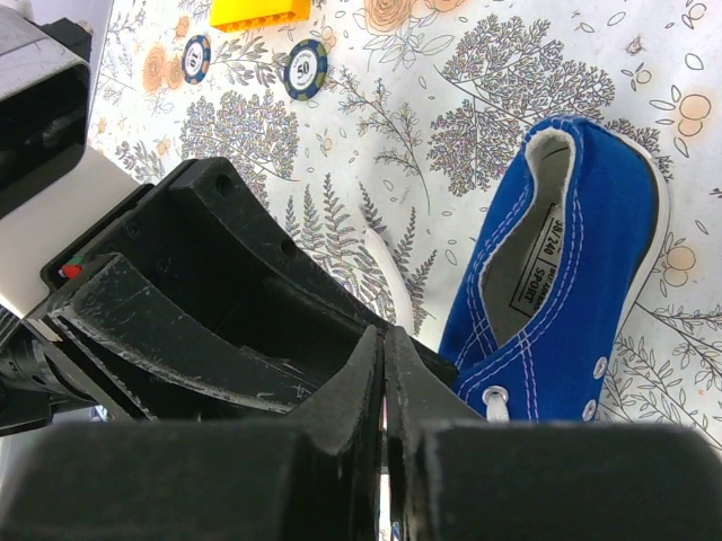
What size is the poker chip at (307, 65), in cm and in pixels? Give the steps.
True span ~ 4.0 cm
Endpoints: (295, 99), (316, 41)
Span in the image = sqrt((316 - 295)**2 + (99 - 41)**2) = 62 px
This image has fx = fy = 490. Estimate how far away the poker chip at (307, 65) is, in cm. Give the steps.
Depth = focal length * true span / span in the image = 490 * 4.0 / 62 = 31.6 cm
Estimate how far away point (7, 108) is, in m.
0.109
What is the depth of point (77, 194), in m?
0.149
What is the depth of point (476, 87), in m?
0.250
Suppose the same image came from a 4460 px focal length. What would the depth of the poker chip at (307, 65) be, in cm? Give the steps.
Depth = focal length * true span / span in the image = 4460 * 4.0 / 62 = 287.7 cm
